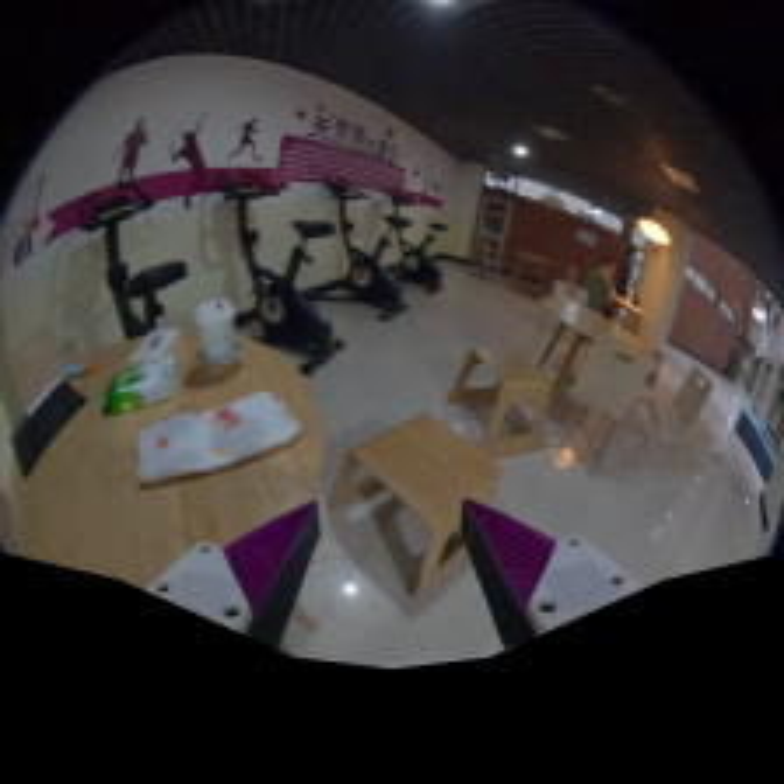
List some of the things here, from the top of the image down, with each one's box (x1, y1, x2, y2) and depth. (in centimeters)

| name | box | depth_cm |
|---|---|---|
| black exercise bike | [217, 172, 343, 374] | 215.2 |
| black exercise bike | [315, 178, 410, 322] | 325.9 |
| black exercise bike | [385, 189, 448, 294] | 434.3 |
| white cup | [196, 301, 234, 364] | 54.6 |
| wooden chair | [567, 332, 654, 472] | 142.9 |
| wooden stool | [448, 350, 553, 458] | 156.1 |
| white patterned towel | [136, 392, 301, 483] | 48.4 |
| wooden stool | [329, 413, 500, 595] | 96.6 |

